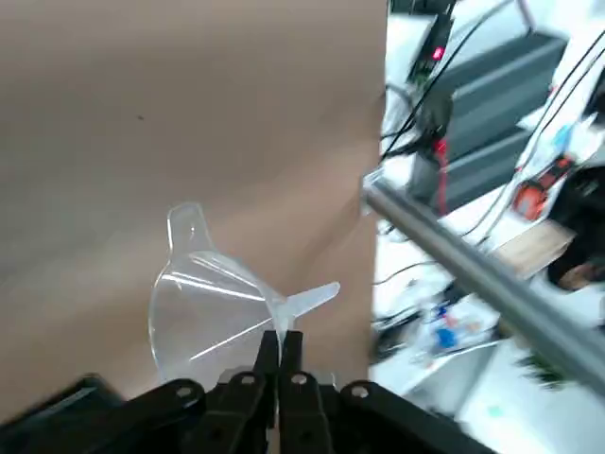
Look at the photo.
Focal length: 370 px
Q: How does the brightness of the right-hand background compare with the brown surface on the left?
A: The right-hand background is much brighter, with some white areas looking washed out.
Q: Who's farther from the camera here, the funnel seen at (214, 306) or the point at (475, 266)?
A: the point at (475, 266)
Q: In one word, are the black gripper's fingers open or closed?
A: Closed
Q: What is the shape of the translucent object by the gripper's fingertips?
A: A cone with a narrow spout
